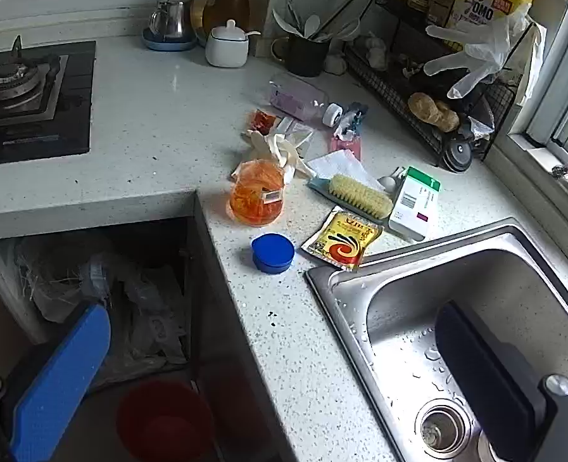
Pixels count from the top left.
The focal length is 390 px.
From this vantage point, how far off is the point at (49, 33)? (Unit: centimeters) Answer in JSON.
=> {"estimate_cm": 67.7}
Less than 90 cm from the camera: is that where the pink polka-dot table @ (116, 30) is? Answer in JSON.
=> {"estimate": null}
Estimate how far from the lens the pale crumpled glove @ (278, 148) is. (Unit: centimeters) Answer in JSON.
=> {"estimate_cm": 51.7}
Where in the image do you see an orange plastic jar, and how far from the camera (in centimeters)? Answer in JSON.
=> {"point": [256, 192], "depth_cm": 42.0}
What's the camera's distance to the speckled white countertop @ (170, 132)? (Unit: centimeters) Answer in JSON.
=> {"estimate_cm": 54.8}
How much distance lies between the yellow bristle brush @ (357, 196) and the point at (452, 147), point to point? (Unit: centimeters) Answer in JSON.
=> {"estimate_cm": 25.9}
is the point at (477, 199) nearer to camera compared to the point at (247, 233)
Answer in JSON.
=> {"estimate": false}
